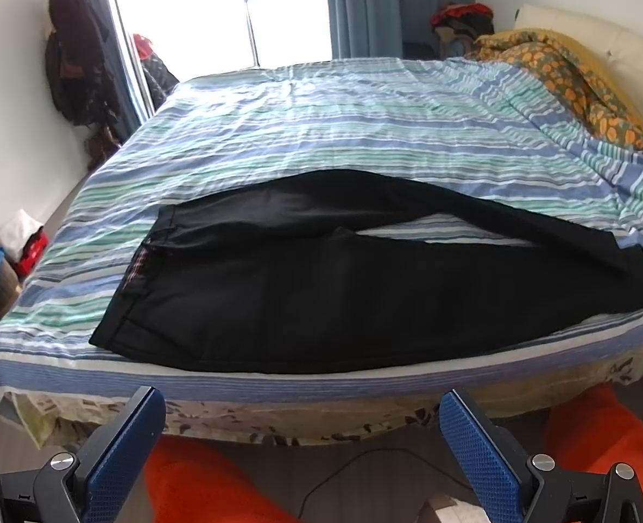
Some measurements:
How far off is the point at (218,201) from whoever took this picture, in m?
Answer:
about 0.559 m
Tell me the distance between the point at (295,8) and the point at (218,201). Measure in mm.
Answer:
about 2559 mm
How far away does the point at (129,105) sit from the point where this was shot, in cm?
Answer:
about 211.1 cm
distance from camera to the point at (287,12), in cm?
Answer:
about 220.0 cm
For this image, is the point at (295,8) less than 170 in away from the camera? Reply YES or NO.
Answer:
YES
